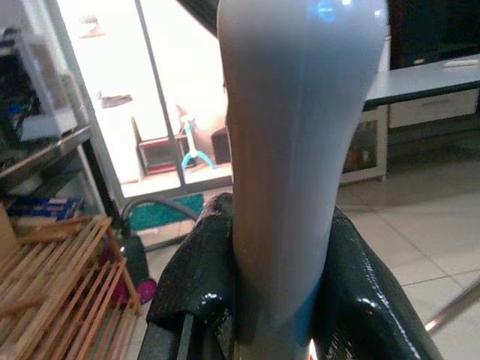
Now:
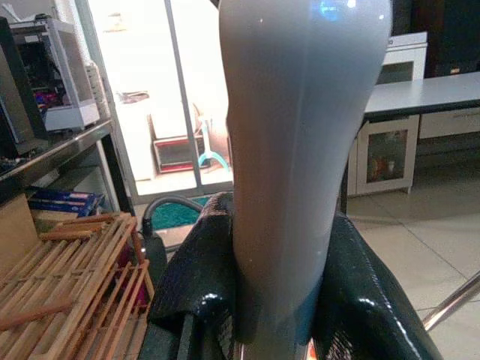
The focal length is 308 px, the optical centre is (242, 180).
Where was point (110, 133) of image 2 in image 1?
[90, 139]
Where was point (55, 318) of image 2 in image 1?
[27, 312]
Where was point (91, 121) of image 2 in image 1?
[68, 129]
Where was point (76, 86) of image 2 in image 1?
[51, 96]
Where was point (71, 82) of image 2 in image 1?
[45, 92]
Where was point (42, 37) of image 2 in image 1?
[13, 50]
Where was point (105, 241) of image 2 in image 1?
[78, 242]
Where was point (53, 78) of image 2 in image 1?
[28, 89]
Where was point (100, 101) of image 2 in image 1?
[78, 108]
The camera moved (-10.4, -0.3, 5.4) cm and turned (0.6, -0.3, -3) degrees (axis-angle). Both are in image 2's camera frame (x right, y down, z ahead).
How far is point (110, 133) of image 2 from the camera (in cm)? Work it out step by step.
Match in image 1: (90, 139)
Lens distortion: small
Corrected for the turn = (90, 139) rotated by (-0.6, 0.3, 3) degrees = (94, 135)
Disparity in x = 94 - 110 = -16 px
Pixels from centre = 94 - 242 = -148 px
Depth = (focal length × move right - pixels from centre × move ahead) / disparity = (308 × (-10.4) - (-148) × 5.4) / (-16) = (-3203.2 - (-799.2)) / (-16) = -2404 / (-16) = 150.2 cm
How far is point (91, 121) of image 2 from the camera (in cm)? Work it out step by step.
Match in image 1: (68, 129)
Lens distortion: small
Corrected for the turn = (68, 129) rotated by (-0.6, 0.3, 3) degrees = (73, 124)
Disparity in x = 73 - 91 = -18 px
Pixels from centre = 73 - 242 = -169 px
Depth = (focal length × move right - pixels from centre × move ahead) / disparity = (308 × (-10.4) - (-169) × 5.4) / (-18) = (-3203.2 - (-912.6)) / (-18) = -2290.6 / (-18) = 127.3 cm
